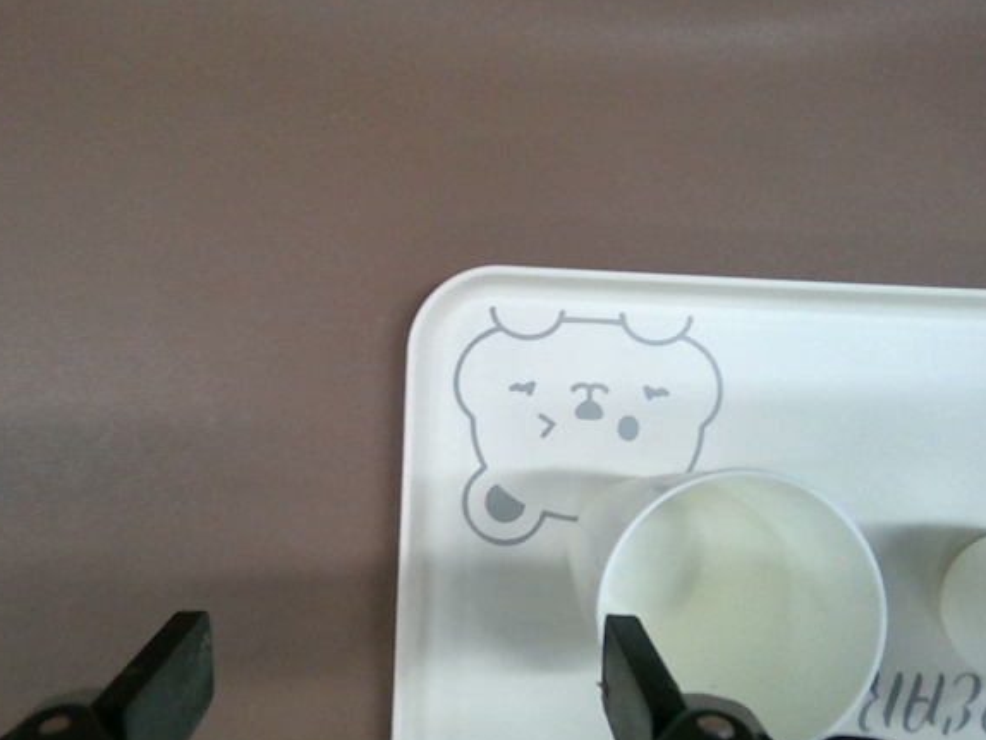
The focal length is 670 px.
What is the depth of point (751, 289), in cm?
25.6
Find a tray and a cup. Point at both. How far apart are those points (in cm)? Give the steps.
Tray: pixel (555, 383), depth ≈ 25.6 cm
Cup: pixel (967, 581), depth ≈ 24.9 cm
Gap across the image ≈ 17.2 cm
Depth gap = 25.6 − 24.9 = 0.7 cm
Distance = √(gap across the image² + depth gap²) = √(17.2² + 0.7²) = 17.2 cm
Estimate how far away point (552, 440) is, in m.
0.255
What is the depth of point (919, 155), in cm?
26.5
